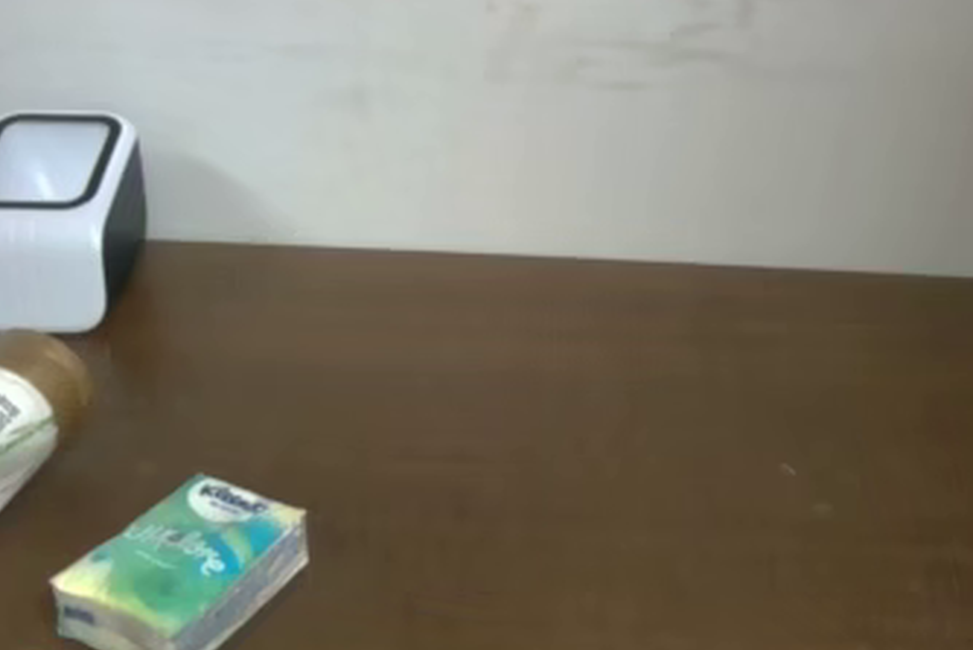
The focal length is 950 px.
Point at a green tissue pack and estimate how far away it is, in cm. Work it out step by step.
Pixel: (155, 598)
Edges: (97, 648), (261, 496)
Size in the image = sqrt((261 - 97)^2 + (648 - 496)^2) = 224 px
True size ≈ 7.4 cm
Depth = focal length * true size / size in the image = 950 * 7.4 / 224 = 31.4 cm
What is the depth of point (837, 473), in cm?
42.6
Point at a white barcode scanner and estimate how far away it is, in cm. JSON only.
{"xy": [39, 228], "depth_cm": 48.9}
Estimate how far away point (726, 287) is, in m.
0.601
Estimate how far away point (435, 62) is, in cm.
57.4
